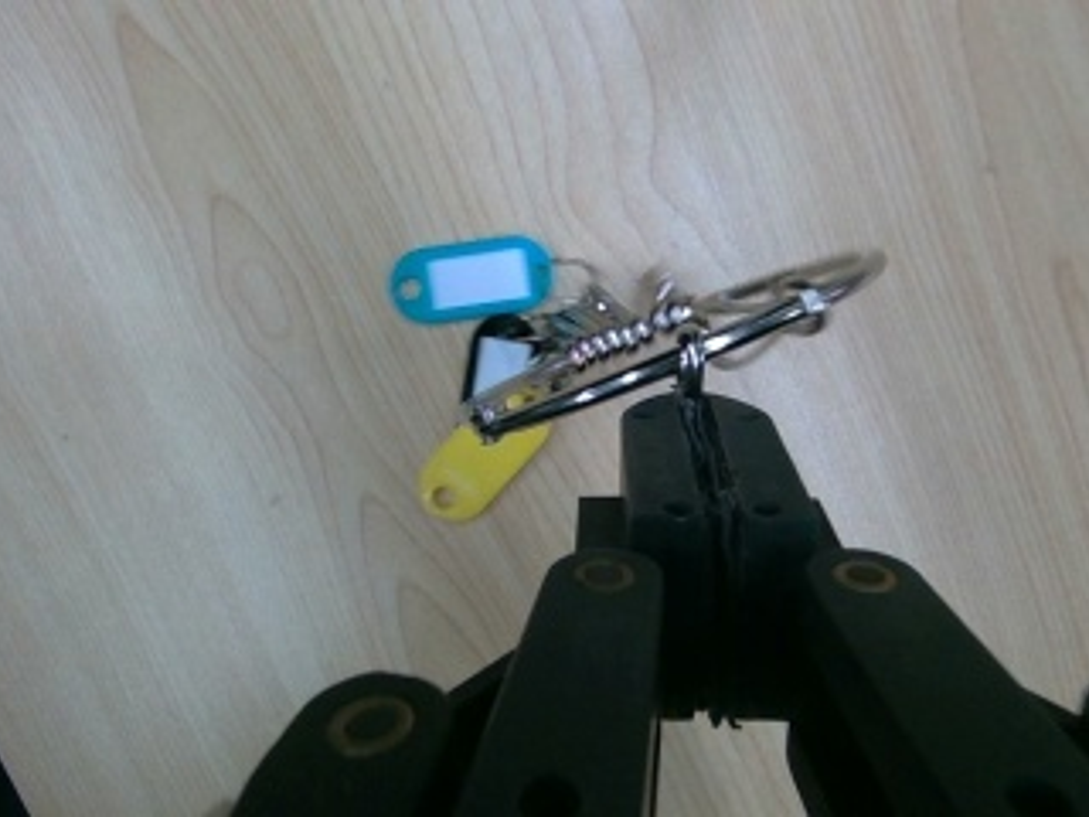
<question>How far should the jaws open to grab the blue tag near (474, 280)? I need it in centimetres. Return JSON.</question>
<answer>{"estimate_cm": 2.1}</answer>
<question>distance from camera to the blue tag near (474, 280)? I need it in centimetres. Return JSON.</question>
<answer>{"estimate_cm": 20.9}</answer>
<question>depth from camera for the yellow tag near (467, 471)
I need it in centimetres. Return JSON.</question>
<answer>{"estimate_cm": 21.5}</answer>
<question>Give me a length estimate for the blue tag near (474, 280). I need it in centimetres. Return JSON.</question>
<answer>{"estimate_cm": 4.7}</answer>
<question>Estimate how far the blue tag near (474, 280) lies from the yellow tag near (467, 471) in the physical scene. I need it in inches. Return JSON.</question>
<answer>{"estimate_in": 2.2}</answer>
